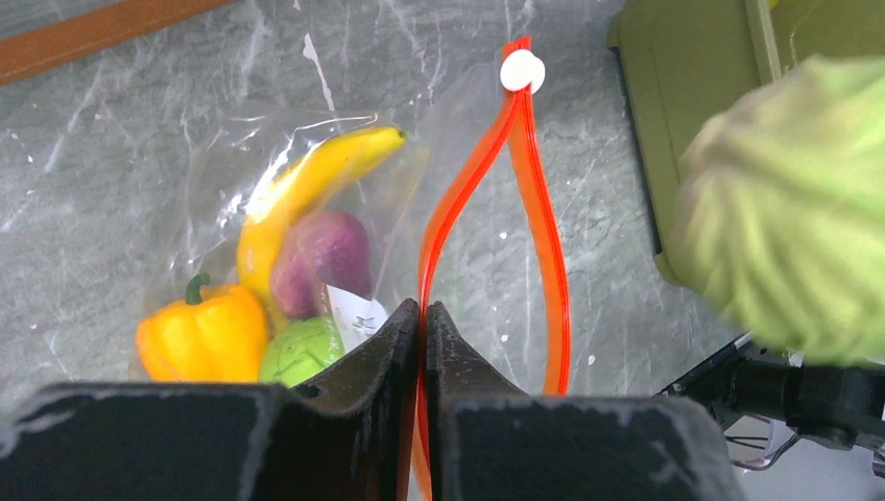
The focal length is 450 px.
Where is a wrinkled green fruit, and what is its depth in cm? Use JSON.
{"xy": [775, 242], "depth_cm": 13.1}
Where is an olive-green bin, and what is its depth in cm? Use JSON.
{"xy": [704, 49], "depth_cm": 38.4}
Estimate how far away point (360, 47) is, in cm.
37.7
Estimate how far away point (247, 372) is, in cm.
26.2
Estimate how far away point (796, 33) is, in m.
0.536
